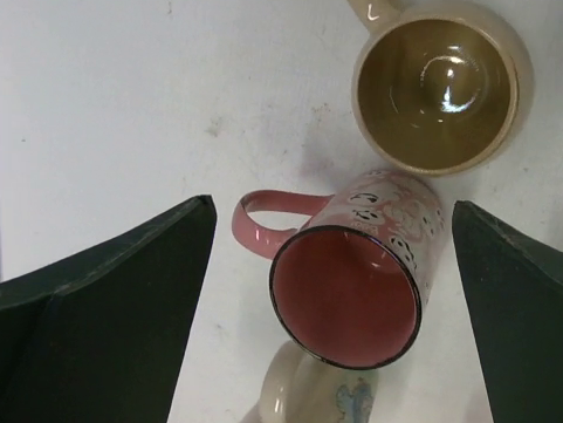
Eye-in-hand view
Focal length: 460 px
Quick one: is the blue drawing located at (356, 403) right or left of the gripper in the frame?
Right
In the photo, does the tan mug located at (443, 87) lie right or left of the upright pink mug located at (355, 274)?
Right
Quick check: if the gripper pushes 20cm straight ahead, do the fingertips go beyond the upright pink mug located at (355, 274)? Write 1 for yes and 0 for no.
1
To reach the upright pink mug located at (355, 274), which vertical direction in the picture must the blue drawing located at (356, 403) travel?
Up
